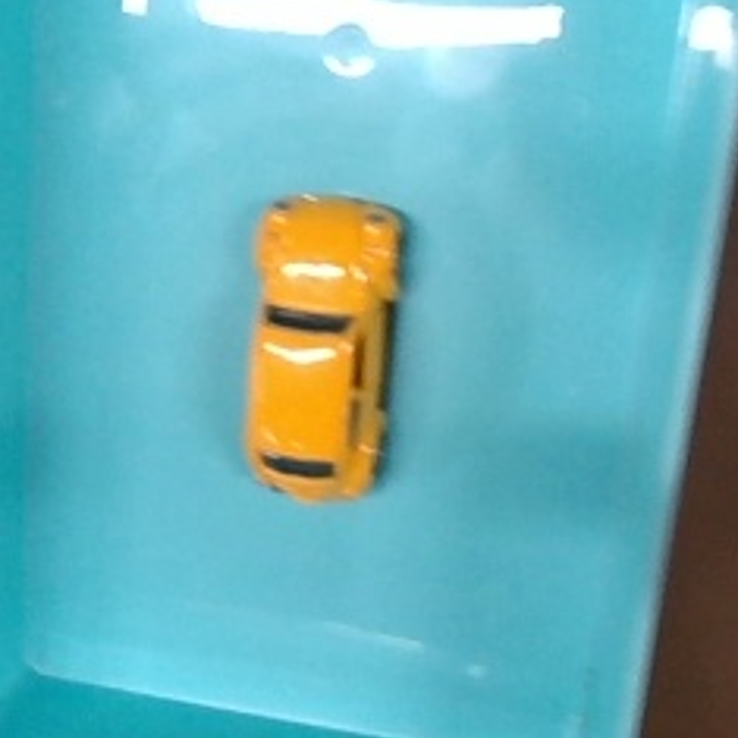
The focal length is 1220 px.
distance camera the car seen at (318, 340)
39.5 cm
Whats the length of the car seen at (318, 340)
10.4 cm
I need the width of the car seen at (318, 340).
4.6 cm
